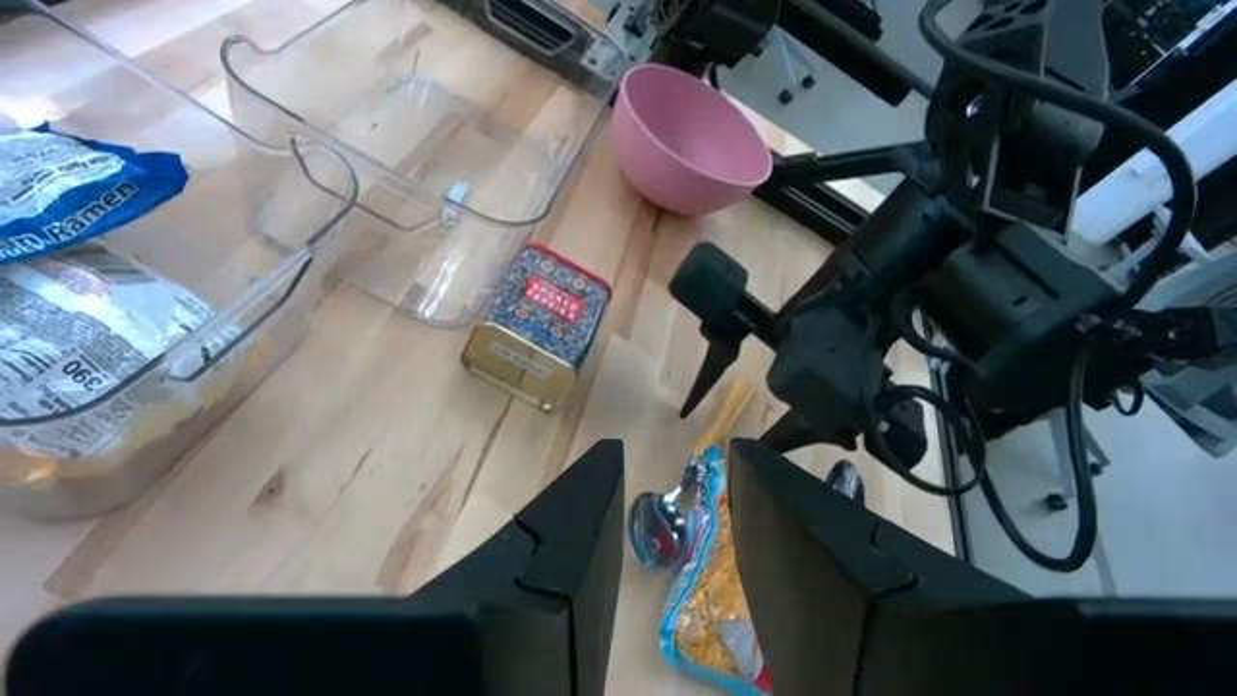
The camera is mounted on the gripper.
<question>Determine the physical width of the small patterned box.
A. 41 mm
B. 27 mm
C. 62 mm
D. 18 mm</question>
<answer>C</answer>
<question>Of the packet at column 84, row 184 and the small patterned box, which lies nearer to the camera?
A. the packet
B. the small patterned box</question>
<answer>A</answer>
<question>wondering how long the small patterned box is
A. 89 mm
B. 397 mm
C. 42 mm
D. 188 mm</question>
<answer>A</answer>
